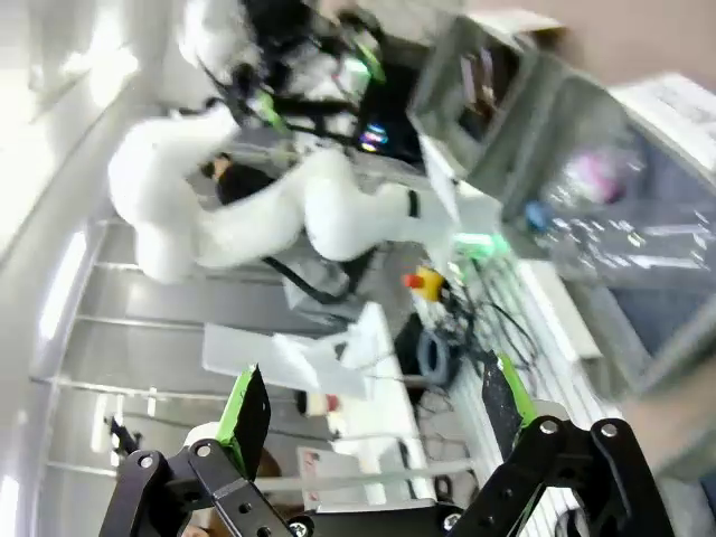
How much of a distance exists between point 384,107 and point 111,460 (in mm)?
2610

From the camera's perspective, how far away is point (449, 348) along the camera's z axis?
2.992 feet

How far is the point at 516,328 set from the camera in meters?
0.74

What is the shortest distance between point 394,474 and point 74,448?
2.36m

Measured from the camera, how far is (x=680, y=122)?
0.24 metres

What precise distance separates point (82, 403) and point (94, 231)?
162.4 cm

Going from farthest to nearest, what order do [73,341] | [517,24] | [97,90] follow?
1. [97,90]
2. [73,341]
3. [517,24]

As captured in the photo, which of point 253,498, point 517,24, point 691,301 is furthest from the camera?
point 517,24

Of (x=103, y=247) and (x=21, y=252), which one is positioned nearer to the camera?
(x=21, y=252)

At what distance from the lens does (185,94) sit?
484.9cm

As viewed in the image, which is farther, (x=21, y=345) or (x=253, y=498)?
(x=21, y=345)

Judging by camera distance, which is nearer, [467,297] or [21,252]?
[467,297]

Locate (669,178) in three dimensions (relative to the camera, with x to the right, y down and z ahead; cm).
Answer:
(31.9, -10.1, 32.3)

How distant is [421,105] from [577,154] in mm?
361

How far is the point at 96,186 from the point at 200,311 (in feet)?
5.11

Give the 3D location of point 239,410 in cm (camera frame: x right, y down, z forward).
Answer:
(-3.7, 4.1, 11.9)

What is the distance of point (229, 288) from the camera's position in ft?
11.42

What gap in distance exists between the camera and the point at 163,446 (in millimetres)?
2315

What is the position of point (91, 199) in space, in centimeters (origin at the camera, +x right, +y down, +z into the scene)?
(-235.2, -67.9, 301.7)

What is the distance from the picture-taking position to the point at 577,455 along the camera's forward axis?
8.6 cm

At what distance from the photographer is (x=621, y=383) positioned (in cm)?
32.9

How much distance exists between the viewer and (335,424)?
50.37 inches

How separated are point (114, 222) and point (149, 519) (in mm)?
3938
